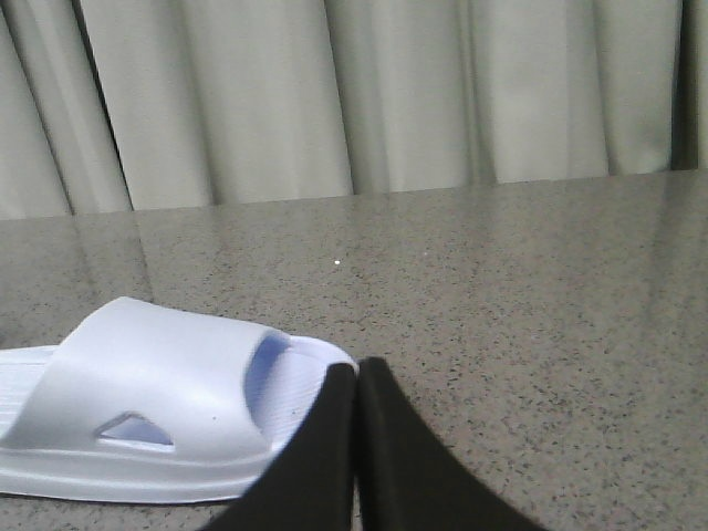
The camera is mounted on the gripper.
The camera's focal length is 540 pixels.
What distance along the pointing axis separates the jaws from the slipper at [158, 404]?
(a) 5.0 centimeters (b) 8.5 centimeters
(b)
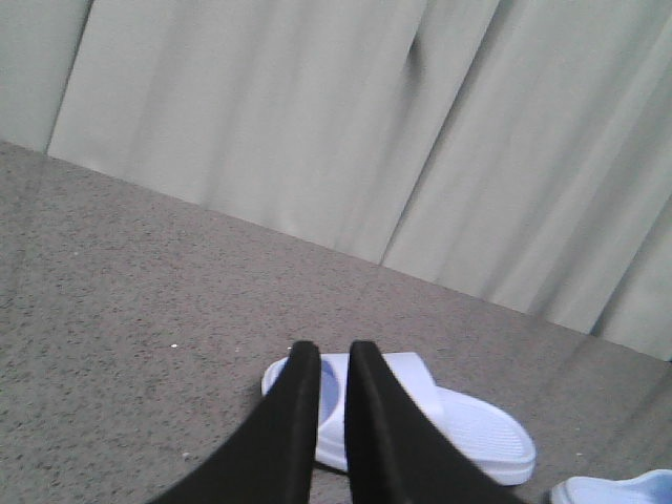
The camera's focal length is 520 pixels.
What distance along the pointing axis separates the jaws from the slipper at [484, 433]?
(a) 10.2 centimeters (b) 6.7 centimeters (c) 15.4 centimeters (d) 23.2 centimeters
(d)
